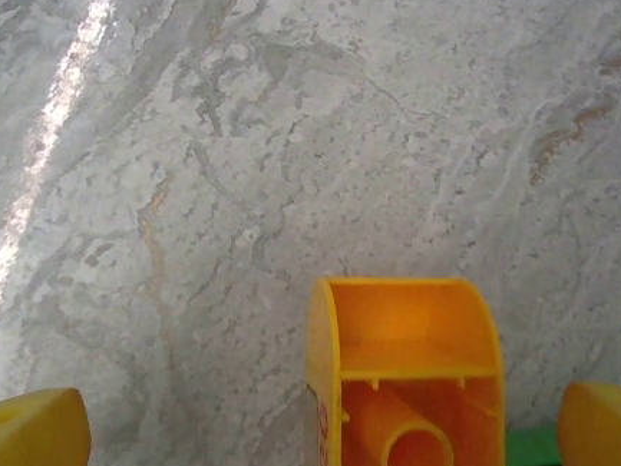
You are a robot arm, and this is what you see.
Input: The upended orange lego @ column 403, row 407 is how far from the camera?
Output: 10.6cm
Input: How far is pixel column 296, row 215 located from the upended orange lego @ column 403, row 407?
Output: 5.5cm
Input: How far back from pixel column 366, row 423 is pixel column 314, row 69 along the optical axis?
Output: 3.8cm
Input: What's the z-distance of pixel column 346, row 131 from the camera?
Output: 14.4cm
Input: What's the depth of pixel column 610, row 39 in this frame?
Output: 15.6cm
